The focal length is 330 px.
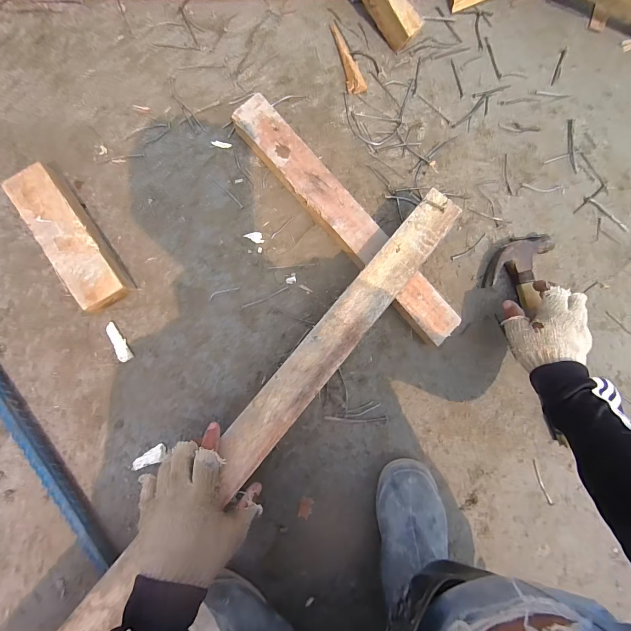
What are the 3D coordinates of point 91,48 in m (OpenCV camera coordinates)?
(-0.354, -0.421, 0.518)

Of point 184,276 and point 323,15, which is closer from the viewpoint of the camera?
point 184,276

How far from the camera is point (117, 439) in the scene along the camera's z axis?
48.0cm

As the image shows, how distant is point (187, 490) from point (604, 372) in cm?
68.1

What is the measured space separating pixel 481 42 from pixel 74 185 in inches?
28.42

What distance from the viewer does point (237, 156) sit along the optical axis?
0.523m

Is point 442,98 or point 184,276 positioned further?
point 442,98

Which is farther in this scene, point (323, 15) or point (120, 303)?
point (323, 15)

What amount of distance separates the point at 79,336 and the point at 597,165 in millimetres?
908

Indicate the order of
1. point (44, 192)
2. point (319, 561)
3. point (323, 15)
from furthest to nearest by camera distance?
1. point (323, 15)
2. point (319, 561)
3. point (44, 192)

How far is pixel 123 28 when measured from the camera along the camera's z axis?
0.524m

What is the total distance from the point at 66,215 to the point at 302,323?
35.5cm

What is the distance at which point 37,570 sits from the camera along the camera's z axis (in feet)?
1.508

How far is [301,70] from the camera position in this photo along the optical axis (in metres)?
0.545

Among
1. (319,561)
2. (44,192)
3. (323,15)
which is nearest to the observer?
(44,192)

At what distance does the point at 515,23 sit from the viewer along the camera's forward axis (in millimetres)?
594

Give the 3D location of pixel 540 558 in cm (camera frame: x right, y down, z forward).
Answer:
(36.5, 39.3, 53.2)

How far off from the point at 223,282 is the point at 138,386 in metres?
0.200

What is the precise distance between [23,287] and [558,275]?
85.5 centimetres

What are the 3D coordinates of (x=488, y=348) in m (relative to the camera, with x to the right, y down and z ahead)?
(0.286, 0.054, 0.541)

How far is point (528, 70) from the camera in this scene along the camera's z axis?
23.13 inches

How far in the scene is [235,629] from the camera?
1.419ft

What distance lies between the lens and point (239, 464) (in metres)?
0.402
